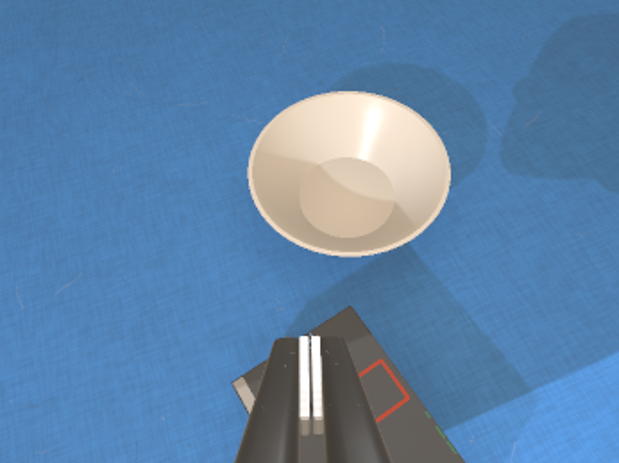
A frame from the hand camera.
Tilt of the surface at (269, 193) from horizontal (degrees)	53
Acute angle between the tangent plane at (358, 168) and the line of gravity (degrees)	89
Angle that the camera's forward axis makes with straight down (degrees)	28
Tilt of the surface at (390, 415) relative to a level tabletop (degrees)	0
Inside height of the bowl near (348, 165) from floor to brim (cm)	3.1
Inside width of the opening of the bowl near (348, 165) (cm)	10.9
